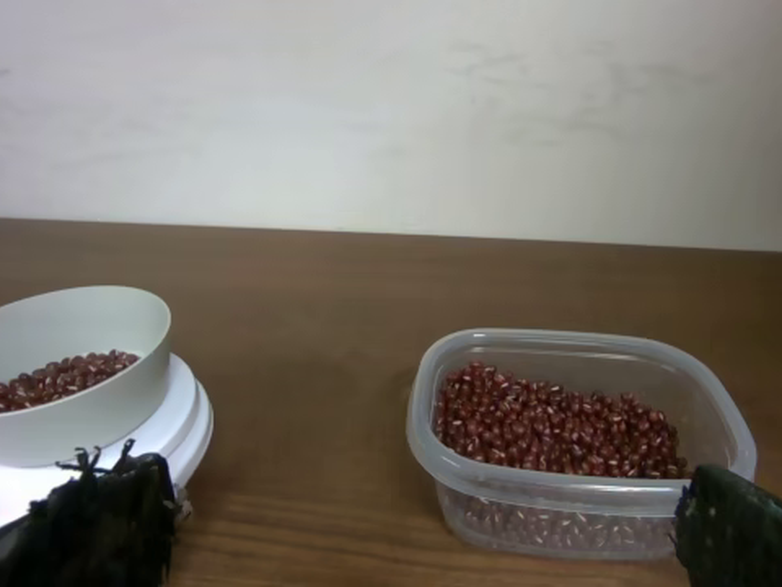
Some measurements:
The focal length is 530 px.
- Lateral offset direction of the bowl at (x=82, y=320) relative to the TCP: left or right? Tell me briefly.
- Going by the photo, left.
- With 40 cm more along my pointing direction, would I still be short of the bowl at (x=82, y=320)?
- no
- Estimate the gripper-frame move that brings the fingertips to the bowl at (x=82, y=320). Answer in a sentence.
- You'd move 22.4 cm to the left, 8.3 cm down and 22.1 cm forward.
